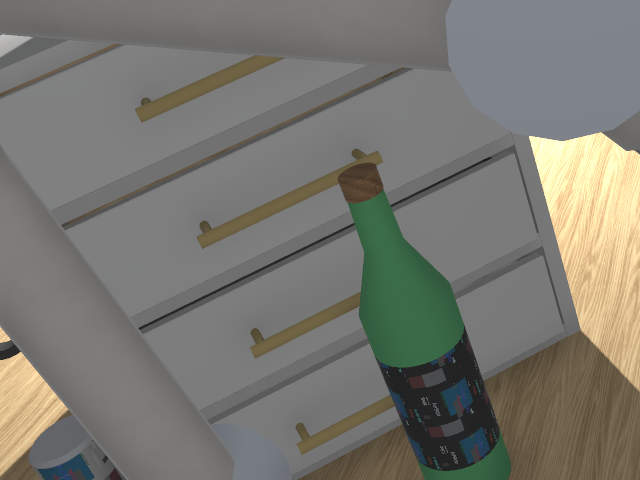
Q1. Say the depth of the point at <442, 267>.
A1. 0.763 m

Q2. Of the point at <447, 214> and the point at <127, 413>, which lies nearer to the camera?
A2. the point at <127, 413>

Q3. quick q: the bottle at <421, 345> under 0.29 m from the cam?
A3. no

